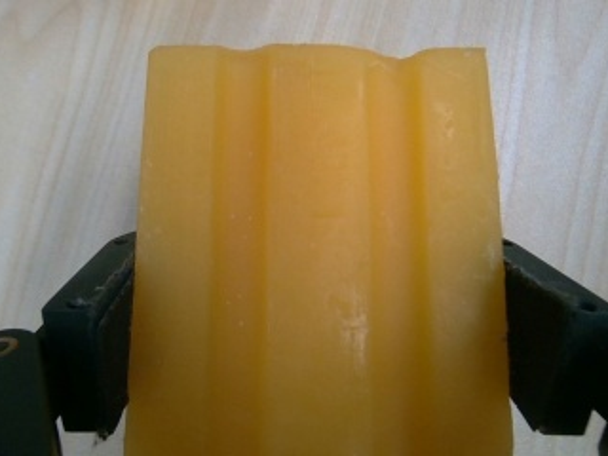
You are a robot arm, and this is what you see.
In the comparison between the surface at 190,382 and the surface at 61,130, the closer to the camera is the surface at 190,382.
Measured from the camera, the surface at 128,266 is 0.076 m away.
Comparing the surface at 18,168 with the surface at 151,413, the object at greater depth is the surface at 18,168.
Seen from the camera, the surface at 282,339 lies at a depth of 0.072 m.
